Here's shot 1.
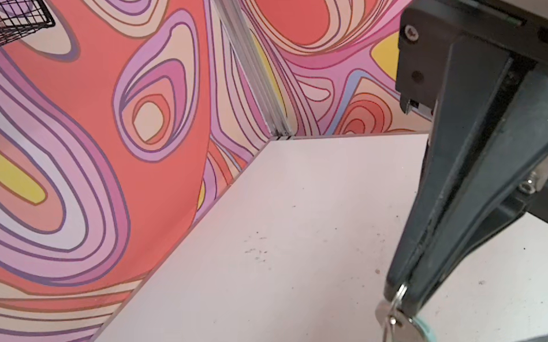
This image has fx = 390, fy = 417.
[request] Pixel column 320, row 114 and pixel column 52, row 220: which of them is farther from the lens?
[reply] pixel column 320, row 114
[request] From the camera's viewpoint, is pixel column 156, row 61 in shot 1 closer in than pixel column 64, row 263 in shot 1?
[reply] No.
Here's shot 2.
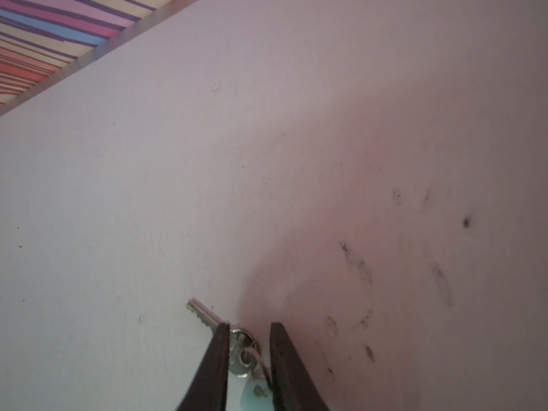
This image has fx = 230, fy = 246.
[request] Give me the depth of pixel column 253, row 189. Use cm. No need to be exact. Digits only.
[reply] 11
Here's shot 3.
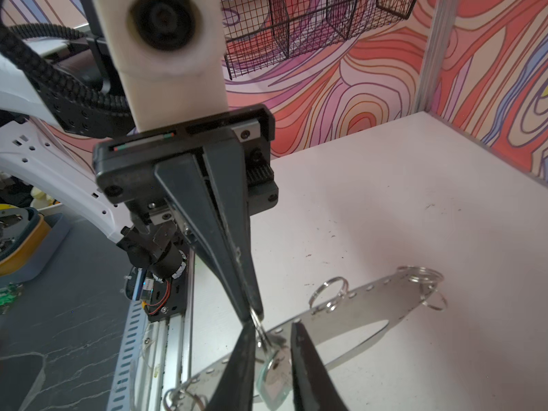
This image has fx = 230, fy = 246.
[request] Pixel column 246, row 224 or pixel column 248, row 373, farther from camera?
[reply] pixel column 246, row 224
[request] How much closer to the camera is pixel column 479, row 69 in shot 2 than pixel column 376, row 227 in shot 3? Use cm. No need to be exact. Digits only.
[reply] 37
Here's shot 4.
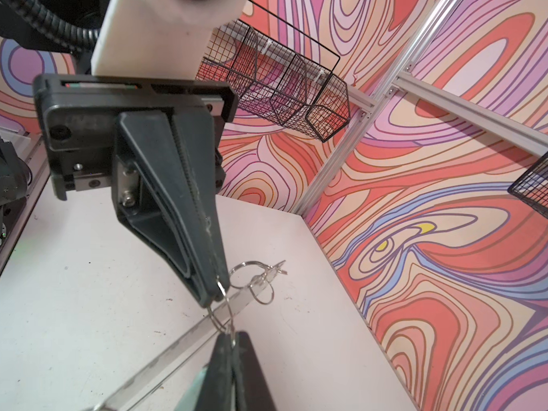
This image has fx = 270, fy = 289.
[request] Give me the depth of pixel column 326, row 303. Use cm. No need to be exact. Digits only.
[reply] 66
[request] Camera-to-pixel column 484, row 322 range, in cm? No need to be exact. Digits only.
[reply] 56
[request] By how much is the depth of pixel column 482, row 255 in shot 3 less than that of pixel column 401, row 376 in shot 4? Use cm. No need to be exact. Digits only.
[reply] 25
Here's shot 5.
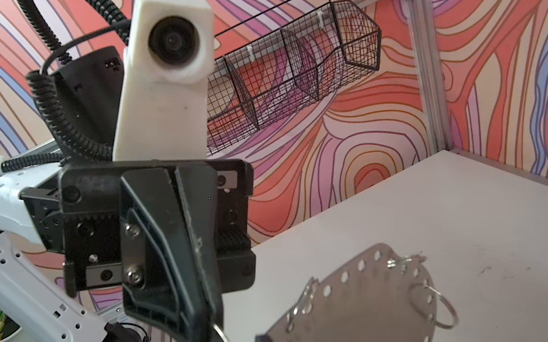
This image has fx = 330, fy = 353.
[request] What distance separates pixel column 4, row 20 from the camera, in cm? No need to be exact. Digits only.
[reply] 53
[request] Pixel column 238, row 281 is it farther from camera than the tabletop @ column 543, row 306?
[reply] No.
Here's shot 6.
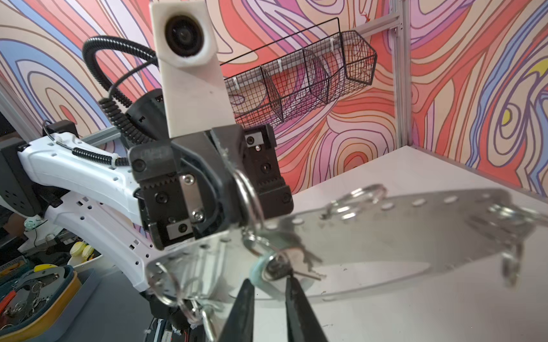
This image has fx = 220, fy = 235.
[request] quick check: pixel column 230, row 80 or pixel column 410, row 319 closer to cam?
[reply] pixel column 410, row 319
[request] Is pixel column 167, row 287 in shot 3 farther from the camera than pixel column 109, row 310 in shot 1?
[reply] No.
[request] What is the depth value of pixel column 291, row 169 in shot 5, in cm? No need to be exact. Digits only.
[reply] 78
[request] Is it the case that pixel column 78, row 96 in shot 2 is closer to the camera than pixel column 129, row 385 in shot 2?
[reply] No.
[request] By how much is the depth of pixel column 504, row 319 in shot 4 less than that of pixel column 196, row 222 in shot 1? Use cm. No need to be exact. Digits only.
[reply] 28
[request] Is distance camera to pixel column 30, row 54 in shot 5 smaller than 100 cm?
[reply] Yes.
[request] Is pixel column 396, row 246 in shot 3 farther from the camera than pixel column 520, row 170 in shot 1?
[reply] Yes.
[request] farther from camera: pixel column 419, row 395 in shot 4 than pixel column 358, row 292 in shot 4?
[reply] No.
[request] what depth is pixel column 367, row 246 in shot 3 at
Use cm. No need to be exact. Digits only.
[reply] 44
